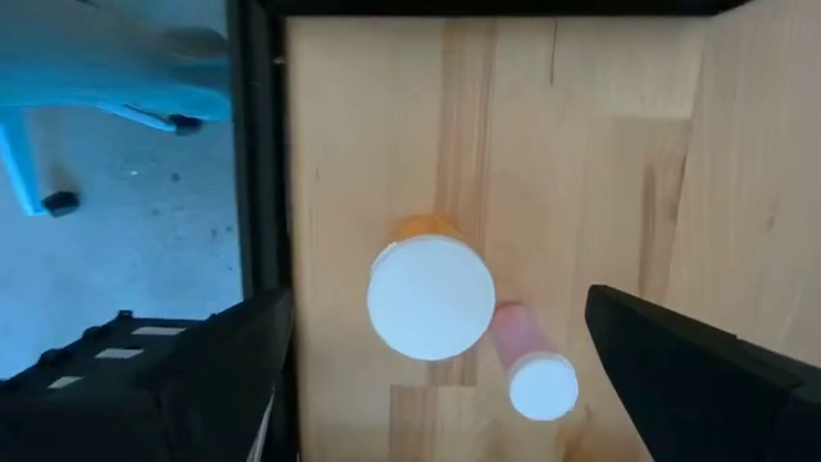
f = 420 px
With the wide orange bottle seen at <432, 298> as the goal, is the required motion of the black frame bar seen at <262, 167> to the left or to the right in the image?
right
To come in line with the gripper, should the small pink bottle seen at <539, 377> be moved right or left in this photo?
left
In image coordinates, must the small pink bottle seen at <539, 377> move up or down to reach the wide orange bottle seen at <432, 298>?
up
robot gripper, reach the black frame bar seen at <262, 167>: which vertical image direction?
up
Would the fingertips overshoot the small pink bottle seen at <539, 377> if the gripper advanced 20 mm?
no
